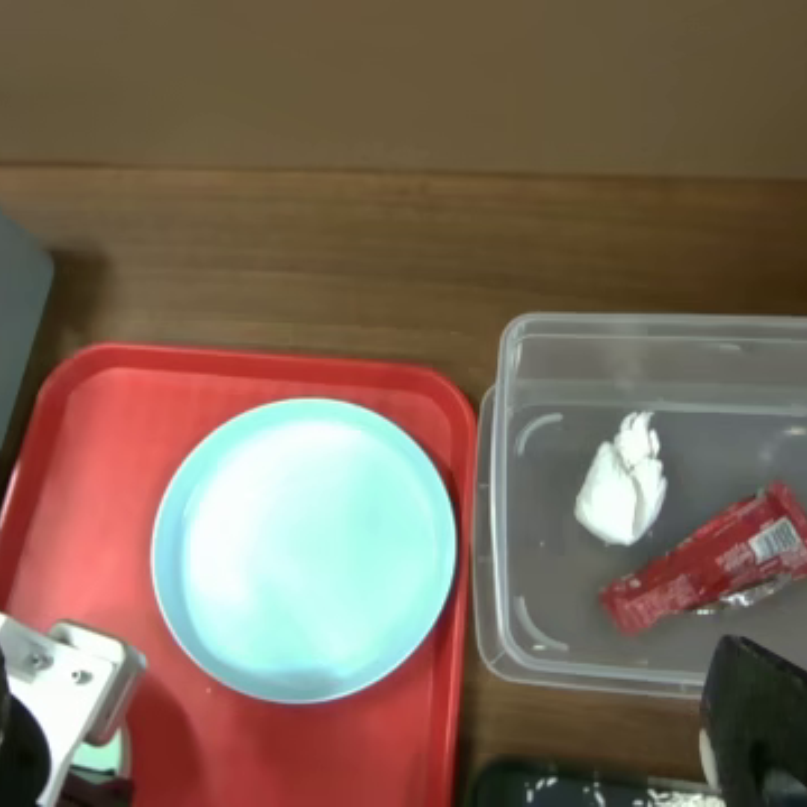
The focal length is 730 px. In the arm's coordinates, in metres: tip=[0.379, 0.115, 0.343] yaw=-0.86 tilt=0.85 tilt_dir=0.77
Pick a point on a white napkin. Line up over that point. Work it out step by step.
White napkin: at (624, 485)
Going straight down, the gripper lands at: (396, 712)
Error right in the image ≈ 0.133 m
Error up in the image ≈ 0.119 m
Image right, in the arm's axes = (cos(yaw), sin(yaw)) = (cos(-0.86), sin(-0.86)) = (0.652, -0.758)
Image up, in the arm's axes = (-sin(yaw), cos(yaw)) = (0.758, 0.652)
Move = error right · image right + error up · image up = 0.133 · (0.652, -0.758) + 0.119 · (0.758, 0.652) = (0.177, -0.023) m
Target = tip + move = (0.379, 0.115) + (0.177, -0.023) = (0.556, 0.092) m
Length of the move = √(0.177² + (-0.023)²) = 0.178 m
Already lined up (within 0.02 m)? 0.178 ≥ 0.02, so no
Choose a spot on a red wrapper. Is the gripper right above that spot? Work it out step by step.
Red wrapper: at (716, 559)
Going straight down, the gripper lands at: (396, 712)
Error right in the image ≈ 0.184 m
Error up in the image ≈ 0.080 m
Image right, in the arm's axes = (cos(yaw), sin(yaw)) = (cos(-0.86), sin(-0.86)) = (0.652, -0.758)
Image up, in the arm's axes = (-sin(yaw), cos(yaw)) = (0.758, 0.652)
Move = error right · image right + error up · image up = 0.184 · (0.652, -0.758) + 0.080 · (0.758, 0.652) = (0.181, -0.087) m
Target = tip + move = (0.379, 0.115) + (0.181, -0.087) = (0.560, 0.028) m
Length of the move = √(0.181² + (-0.087)²) = 0.201 m
Lined up (within 0.02 m)? 0.201 ≥ 0.02, so no
